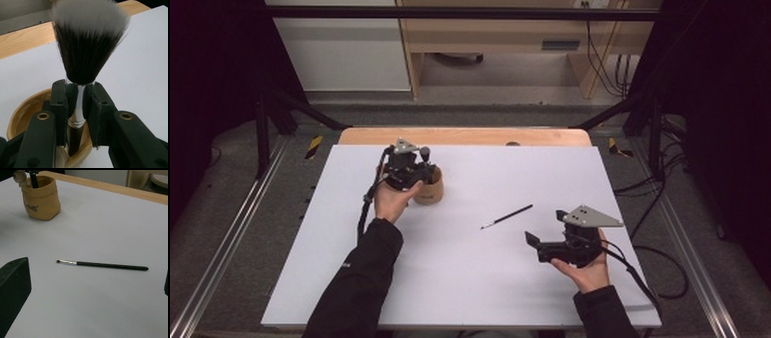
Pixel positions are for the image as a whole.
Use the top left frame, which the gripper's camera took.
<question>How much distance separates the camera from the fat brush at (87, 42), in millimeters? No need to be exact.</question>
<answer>The depth is 66 millimetres.</answer>
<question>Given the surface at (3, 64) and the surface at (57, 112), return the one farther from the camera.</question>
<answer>Farther: the surface at (3, 64)</answer>
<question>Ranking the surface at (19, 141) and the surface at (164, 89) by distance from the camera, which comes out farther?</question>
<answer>The surface at (164, 89) lies farther out.</answer>
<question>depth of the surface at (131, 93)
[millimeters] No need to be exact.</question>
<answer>260 millimetres or so.</answer>
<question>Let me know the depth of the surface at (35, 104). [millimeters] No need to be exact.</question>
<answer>Roughly 130 millimetres from the viewpoint.</answer>
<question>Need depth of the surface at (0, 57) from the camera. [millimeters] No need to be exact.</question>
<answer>The depth is 277 millimetres.</answer>
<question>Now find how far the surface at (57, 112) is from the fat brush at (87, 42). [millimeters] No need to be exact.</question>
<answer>~37 millimetres</answer>
